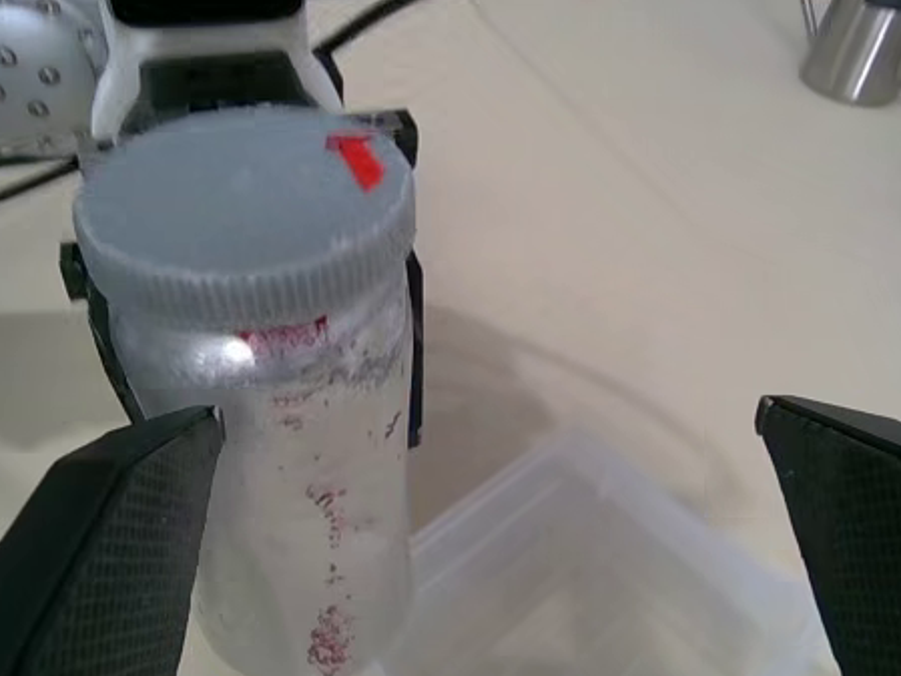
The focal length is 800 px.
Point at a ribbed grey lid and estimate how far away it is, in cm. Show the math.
Location: (231, 221)
Opposite edges: (78, 234), (411, 204)
Apparent size = sqrt((411 - 78)**2 + (234 - 204)**2) = 334 px
Actual size ~ 4.5 cm
Depth = focal length * actual size / apparent size = 800 * 4.5 / 334 = 10.8 cm
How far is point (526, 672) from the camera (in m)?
0.255
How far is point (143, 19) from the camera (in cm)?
17.1
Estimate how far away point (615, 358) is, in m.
0.367
